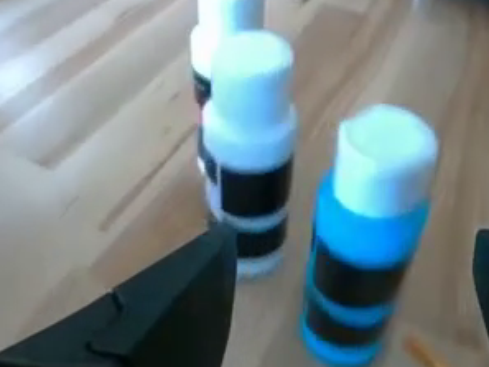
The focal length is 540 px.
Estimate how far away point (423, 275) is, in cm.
23.4
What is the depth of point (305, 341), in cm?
20.4
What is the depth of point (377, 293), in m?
0.167
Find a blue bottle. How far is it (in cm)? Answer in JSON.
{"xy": [367, 237], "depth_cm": 15.1}
